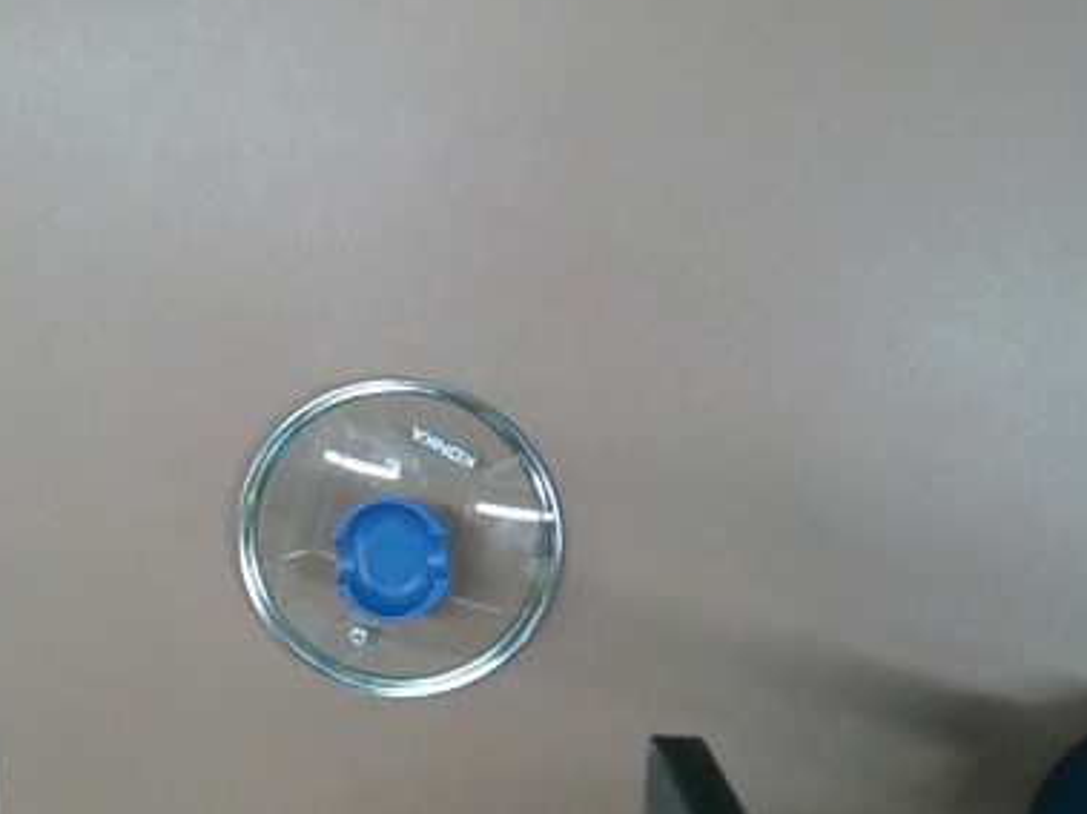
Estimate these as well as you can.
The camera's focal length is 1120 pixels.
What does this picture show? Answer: A round, clear lid with a metal rim and a knob in the middle lies on a plain surface, with a dark gripper part at the bottom edge.
teleop here, will the lid at (402, 534) fit between the pads at 92mm open? Reply YES or NO. Answer: NO
Quick one: depth of the lid at (402, 534)? Reply in plain English. Answer: It's 546mm away.
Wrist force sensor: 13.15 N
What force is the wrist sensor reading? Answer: The wrist force sensor reads 13.15 N.
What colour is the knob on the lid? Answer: Blue
